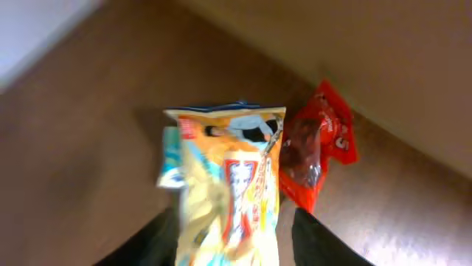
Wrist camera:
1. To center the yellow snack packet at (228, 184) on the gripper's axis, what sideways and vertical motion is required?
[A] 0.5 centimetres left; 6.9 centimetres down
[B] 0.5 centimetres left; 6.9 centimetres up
A
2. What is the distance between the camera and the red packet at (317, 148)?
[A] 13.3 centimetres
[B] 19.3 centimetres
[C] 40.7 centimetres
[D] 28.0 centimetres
D
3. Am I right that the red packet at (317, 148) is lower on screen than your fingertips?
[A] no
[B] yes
A
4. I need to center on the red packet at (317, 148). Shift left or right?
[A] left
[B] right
B
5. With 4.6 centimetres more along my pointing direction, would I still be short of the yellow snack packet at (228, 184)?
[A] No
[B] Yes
B
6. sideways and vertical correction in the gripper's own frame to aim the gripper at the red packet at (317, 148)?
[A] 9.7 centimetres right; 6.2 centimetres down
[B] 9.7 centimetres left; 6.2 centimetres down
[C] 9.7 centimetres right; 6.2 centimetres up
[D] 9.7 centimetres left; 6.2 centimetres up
A
